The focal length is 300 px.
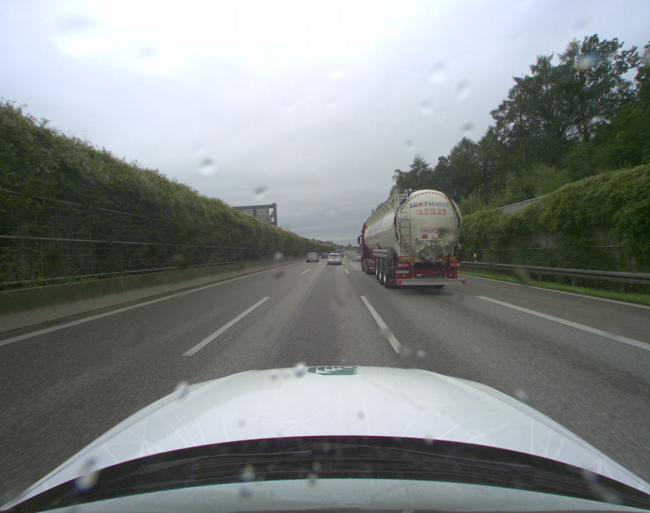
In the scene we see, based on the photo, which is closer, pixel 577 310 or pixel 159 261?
pixel 577 310

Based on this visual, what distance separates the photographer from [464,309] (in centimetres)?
793

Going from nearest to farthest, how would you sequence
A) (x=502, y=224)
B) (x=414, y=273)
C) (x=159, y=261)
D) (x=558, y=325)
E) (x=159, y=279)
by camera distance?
(x=558, y=325)
(x=414, y=273)
(x=159, y=279)
(x=159, y=261)
(x=502, y=224)

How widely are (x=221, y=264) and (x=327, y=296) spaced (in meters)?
10.6

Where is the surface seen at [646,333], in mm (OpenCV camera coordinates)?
(5757, 1365, 5417)

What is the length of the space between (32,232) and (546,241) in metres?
21.1

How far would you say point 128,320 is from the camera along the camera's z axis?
7.14m

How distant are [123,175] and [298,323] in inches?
325

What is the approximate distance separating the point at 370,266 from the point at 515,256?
9.26m

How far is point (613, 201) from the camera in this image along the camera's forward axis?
11144 mm

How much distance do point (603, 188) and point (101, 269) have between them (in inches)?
709

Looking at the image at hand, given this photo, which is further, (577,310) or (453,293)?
(453,293)

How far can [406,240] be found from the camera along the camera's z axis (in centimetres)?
942

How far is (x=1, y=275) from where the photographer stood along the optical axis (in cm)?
570

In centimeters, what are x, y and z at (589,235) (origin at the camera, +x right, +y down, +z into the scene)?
(1172, -91, 1331)

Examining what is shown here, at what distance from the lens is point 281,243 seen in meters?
38.0

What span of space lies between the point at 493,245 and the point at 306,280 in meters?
13.3

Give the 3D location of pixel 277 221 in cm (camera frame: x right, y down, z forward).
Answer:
(-650, -483, 4210)

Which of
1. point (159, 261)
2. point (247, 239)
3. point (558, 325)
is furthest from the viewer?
point (247, 239)

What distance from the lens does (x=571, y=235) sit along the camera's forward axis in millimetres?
14158

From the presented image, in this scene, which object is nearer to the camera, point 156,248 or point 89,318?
point 89,318

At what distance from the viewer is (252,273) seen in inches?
895

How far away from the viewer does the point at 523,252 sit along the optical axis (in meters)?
17.4
